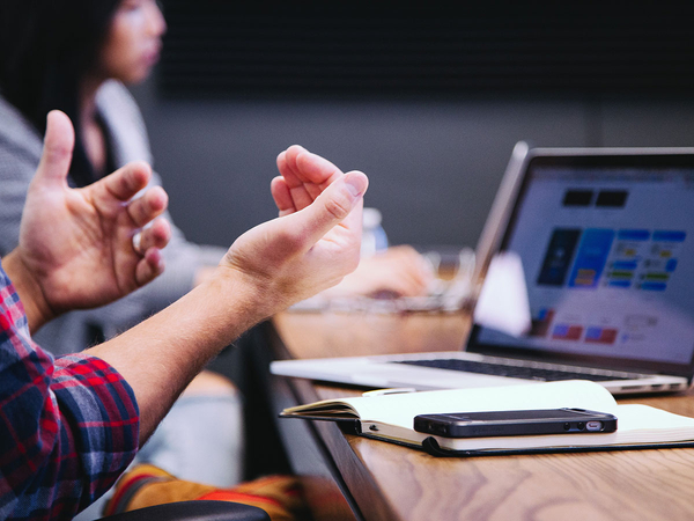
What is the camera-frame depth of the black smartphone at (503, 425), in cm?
109.6
